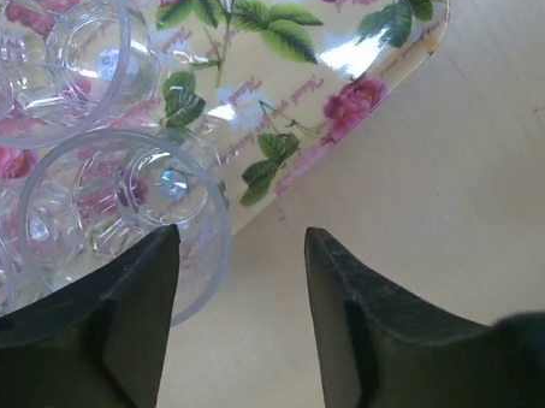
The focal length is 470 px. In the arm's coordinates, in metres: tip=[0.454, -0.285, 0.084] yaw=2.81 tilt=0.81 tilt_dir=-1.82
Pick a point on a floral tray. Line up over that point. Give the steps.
Floral tray: at (353, 45)
Where the gripper would land: (257, 209)
Gap right in the image ≈ 0.041 m
Gap up in the image ≈ 0.069 m
Image right, in the arm's axes = (cos(yaw), sin(yaw)) = (cos(2.81), sin(2.81)) = (-0.946, 0.326)
Image up, in the arm's axes = (-sin(yaw), cos(yaw)) = (-0.326, -0.946)
Move = gap right × image right + gap up × image up = 0.041 × (-0.946, 0.326) + 0.069 × (-0.326, -0.946) = (-0.061, -0.052) m
Goal = tip + move = (0.454, -0.285) + (-0.061, -0.052) = (0.393, -0.337) m
Length of the move = √((-0.061)² + (-0.052)²) = 0.080 m
Lined up before moving (within 0.02 m)? 0.080 ≥ 0.02, so no
